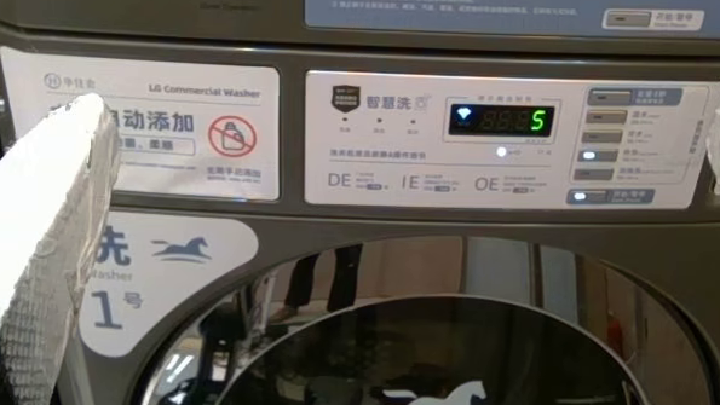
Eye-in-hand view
[INFO] camera-to-surface at (202,299) distance: 0.62 metres
[INFO] camera-to-surface at (698,76) distance: 0.51 metres
[INFO] camera-to-surface at (291,96) distance: 0.51 metres
[INFO] camera-to-surface at (681,264) distance: 0.61 metres
[INFO] camera-to-surface at (396,137) distance: 0.53 metres
